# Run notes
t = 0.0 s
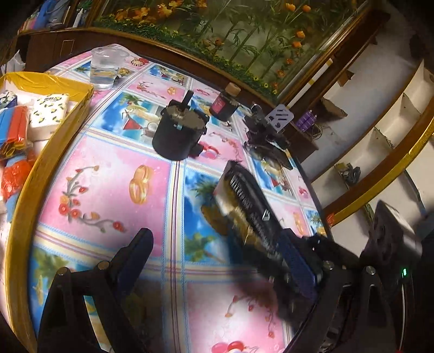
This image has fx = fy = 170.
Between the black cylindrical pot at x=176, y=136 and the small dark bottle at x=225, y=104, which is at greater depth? small dark bottle
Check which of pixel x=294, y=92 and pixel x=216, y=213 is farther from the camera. pixel x=294, y=92
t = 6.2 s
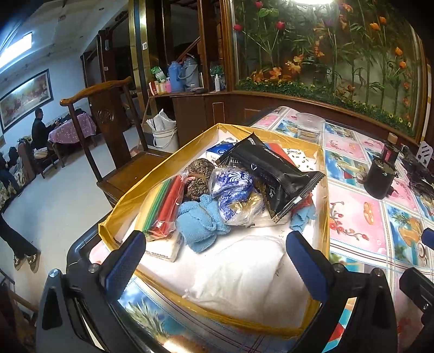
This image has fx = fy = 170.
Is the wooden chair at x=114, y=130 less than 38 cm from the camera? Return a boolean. False
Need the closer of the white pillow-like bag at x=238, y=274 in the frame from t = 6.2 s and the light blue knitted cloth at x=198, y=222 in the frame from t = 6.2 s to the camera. white pillow-like bag
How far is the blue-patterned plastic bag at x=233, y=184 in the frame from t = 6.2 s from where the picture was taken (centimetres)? 17.9
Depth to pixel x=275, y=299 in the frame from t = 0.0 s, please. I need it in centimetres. 17.6
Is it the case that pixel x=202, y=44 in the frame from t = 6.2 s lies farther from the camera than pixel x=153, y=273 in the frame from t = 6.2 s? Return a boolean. True
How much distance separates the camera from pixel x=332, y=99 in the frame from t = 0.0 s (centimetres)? 141.8
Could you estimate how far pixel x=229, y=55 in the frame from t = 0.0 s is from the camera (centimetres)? 105.4
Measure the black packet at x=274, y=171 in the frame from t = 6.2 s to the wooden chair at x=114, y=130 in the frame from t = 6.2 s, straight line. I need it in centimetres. 94.9
